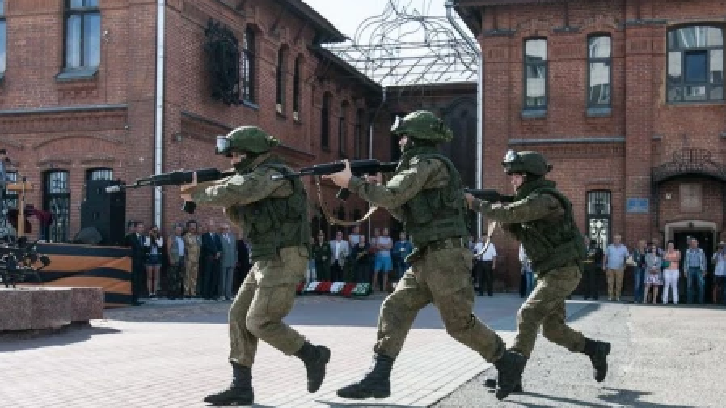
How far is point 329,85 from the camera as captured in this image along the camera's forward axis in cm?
3188

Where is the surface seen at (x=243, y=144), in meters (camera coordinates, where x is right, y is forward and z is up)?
(-0.83, 6.56, 0.41)

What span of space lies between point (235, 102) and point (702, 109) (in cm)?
1234

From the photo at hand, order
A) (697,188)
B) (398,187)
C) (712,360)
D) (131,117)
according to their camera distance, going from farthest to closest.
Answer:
(697,188) > (131,117) > (712,360) > (398,187)

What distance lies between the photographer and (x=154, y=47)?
67.7ft

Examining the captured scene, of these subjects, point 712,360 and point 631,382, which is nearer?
point 631,382

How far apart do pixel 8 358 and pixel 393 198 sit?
5.14 metres

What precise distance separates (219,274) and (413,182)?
1526 centimetres

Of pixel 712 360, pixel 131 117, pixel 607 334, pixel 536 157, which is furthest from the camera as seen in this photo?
pixel 131 117

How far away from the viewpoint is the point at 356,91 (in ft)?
115

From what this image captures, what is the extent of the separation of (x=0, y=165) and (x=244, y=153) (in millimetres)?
10326

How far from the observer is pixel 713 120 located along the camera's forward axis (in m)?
24.6

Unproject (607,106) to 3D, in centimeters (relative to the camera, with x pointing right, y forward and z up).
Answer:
(673, 2554, 270)

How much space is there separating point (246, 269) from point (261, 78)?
581cm

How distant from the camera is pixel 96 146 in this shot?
69.5ft

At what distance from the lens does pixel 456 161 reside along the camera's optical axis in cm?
3570

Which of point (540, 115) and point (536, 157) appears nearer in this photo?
point (536, 157)

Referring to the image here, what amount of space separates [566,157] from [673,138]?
288cm

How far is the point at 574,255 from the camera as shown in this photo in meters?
7.30

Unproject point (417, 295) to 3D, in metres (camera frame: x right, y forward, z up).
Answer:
(0.38, 6.52, -0.64)

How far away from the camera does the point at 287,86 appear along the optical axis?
1085 inches

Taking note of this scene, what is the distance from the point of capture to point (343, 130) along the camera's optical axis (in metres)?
34.0

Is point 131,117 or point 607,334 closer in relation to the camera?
point 607,334
